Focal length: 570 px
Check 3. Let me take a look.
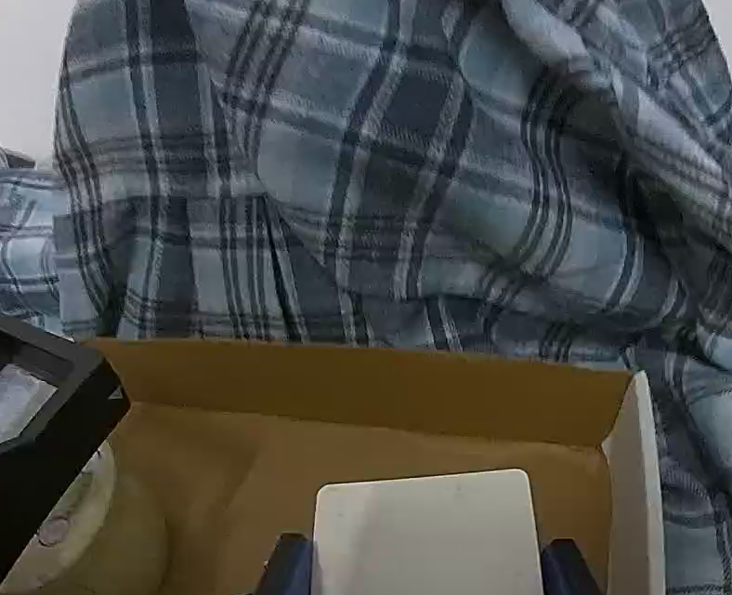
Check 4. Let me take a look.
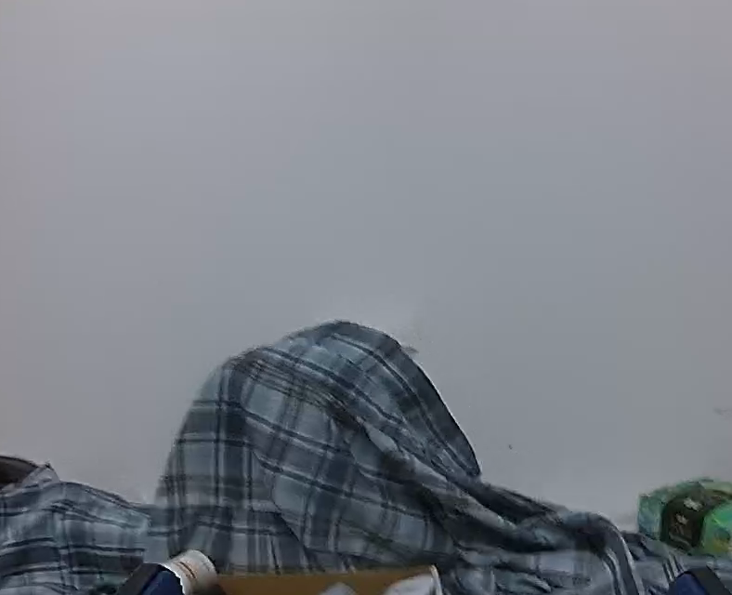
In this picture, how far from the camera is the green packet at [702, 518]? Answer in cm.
The camera depth at the green packet at [702, 518] is 39.6 centimeters.
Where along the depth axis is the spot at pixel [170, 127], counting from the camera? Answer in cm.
The estimated depth of the spot at pixel [170, 127] from the camera is 63.1 centimeters.
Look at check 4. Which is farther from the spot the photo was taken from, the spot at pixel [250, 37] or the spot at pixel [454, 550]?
Checking the spot at pixel [250, 37] against the spot at pixel [454, 550], the farther from the camera turns out to be the spot at pixel [250, 37].
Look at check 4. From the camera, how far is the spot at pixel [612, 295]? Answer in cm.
Along the camera's viewing axis, the spot at pixel [612, 295] is 55.6 centimeters out.
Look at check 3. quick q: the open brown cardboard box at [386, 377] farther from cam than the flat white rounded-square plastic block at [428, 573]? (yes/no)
Yes
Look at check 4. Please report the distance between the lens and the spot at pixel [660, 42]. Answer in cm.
The spot at pixel [660, 42] sits 55.0 centimeters from the camera.
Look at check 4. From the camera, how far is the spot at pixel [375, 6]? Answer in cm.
Relative to the camera, the spot at pixel [375, 6] sits at a depth of 59.8 centimeters.
